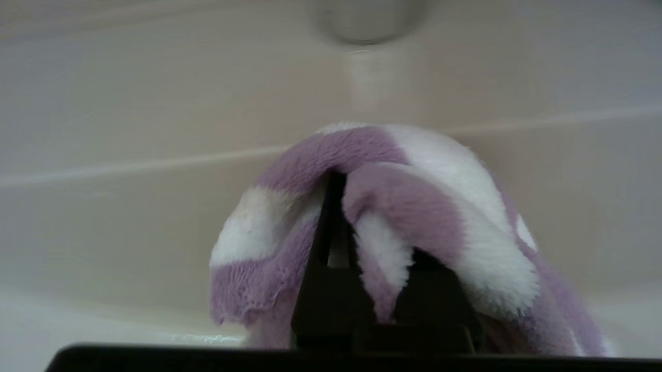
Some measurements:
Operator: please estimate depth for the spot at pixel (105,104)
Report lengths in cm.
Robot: approximately 19.8 cm
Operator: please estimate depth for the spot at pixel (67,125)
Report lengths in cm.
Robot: approximately 19.6 cm
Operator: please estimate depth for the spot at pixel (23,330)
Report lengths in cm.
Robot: approximately 20.8 cm
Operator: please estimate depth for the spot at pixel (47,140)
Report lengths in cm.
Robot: approximately 19.2 cm
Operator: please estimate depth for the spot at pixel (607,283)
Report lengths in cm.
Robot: approximately 15.6 cm
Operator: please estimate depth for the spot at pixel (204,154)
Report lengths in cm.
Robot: approximately 16.3 cm
